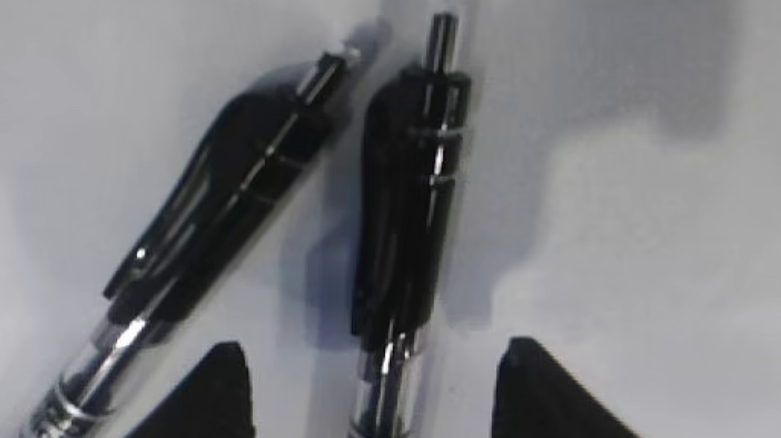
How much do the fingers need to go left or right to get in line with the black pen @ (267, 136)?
From here, 1.5 cm to the left.
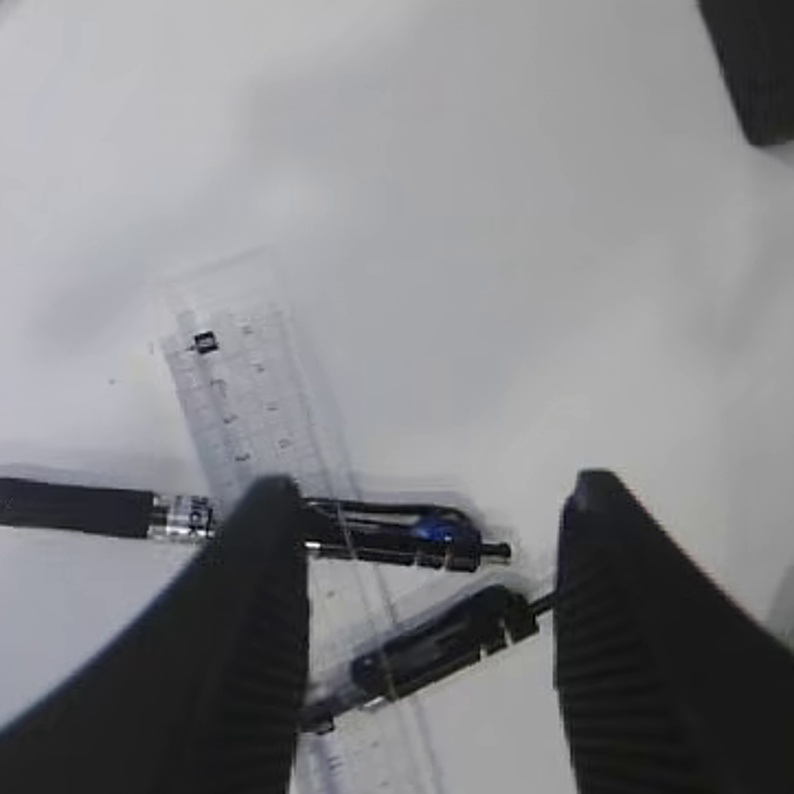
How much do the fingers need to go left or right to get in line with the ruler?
From here, 1.4 cm to the left.
